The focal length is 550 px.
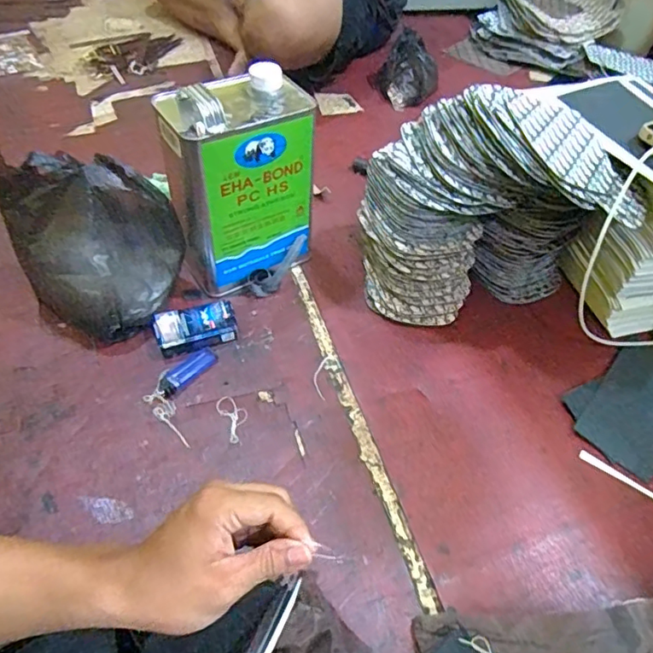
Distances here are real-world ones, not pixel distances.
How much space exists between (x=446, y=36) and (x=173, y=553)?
1439 mm

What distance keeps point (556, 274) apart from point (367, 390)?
342 millimetres

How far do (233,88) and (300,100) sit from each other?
3.47 inches

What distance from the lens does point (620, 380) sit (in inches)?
27.18

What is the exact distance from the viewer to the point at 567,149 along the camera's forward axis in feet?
1.93

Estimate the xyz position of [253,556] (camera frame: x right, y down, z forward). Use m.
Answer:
(-0.044, 0.142, 0.346)

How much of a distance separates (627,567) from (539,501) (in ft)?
0.33

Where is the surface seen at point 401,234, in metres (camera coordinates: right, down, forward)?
(0.097, -0.118, 0.686)

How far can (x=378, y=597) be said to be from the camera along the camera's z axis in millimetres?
522

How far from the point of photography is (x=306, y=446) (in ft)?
2.05

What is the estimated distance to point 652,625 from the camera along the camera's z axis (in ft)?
1.59

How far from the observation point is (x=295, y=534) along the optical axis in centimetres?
35.1

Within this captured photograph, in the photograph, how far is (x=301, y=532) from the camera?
13.84 inches

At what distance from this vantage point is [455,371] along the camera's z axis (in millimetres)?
704

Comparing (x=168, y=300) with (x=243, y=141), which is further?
(x=168, y=300)

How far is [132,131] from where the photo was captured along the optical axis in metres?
1.12

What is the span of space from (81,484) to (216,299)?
0.29 meters

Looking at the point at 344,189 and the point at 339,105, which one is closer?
the point at 344,189

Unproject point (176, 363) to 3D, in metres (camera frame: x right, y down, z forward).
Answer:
(-0.182, 0.044, 0.684)

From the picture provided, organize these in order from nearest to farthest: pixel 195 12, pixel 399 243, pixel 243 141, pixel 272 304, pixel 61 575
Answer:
pixel 61 575
pixel 243 141
pixel 399 243
pixel 272 304
pixel 195 12

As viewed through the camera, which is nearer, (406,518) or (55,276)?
(406,518)

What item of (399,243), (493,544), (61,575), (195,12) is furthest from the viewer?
(195,12)

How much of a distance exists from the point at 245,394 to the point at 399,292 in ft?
0.80
